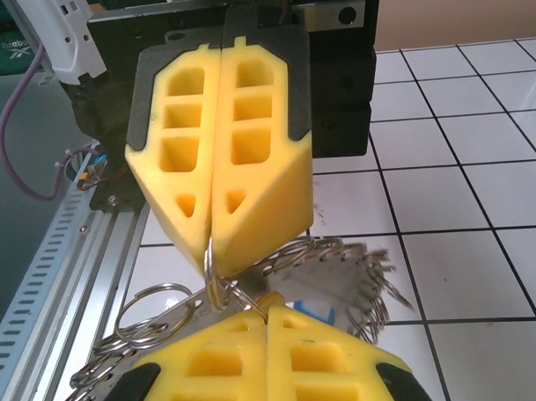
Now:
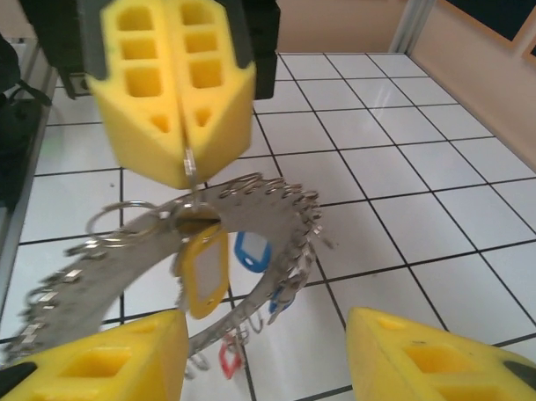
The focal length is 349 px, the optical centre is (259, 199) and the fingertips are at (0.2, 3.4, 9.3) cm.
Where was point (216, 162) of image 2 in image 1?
[249, 251]
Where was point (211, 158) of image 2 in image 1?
[239, 250]
